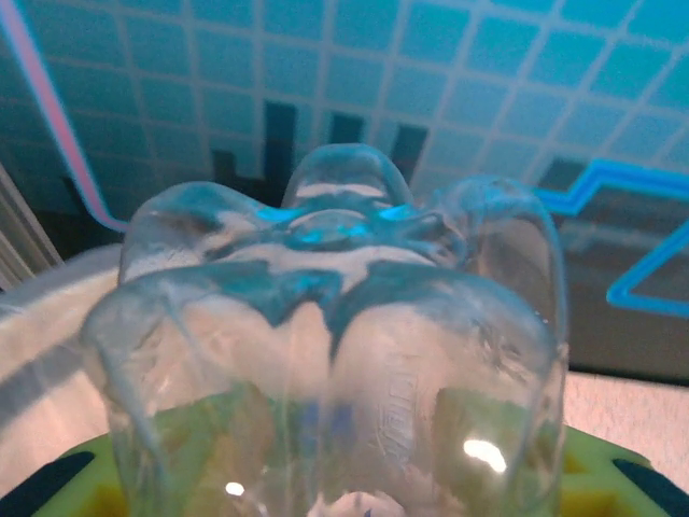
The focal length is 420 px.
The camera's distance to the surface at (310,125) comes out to 27.2 centimetres.
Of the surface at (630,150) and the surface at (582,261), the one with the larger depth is the surface at (582,261).
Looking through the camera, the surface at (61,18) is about 22.7 centimetres away.
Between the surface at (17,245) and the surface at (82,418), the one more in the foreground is the surface at (82,418).
